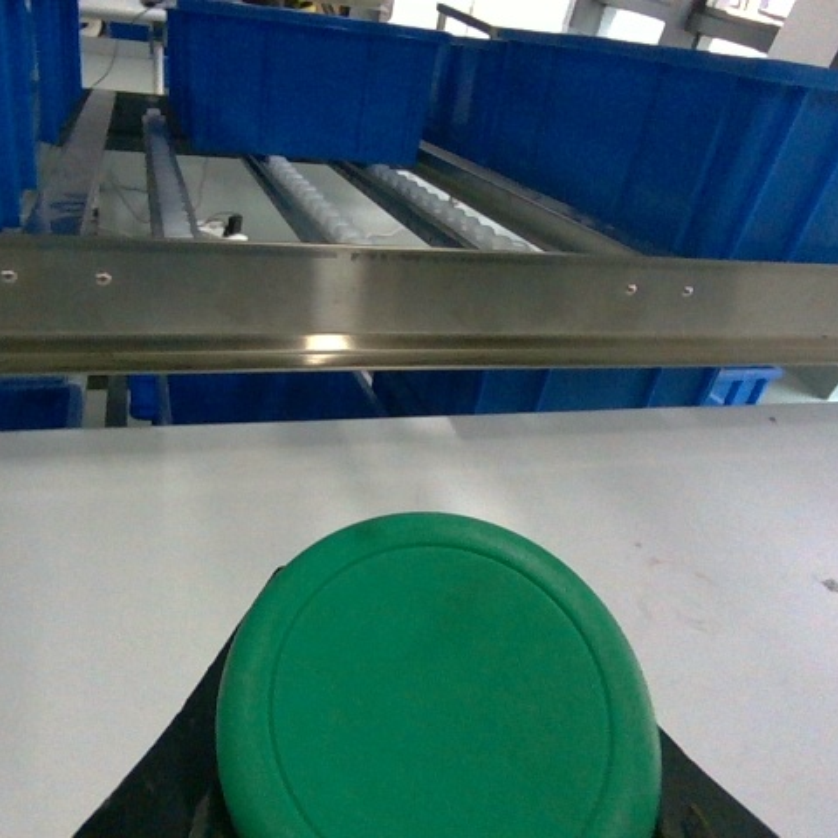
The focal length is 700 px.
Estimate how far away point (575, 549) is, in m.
0.535
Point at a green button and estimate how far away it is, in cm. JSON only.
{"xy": [435, 671], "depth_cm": 6.6}
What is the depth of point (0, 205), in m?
0.438
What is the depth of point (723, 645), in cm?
48.2
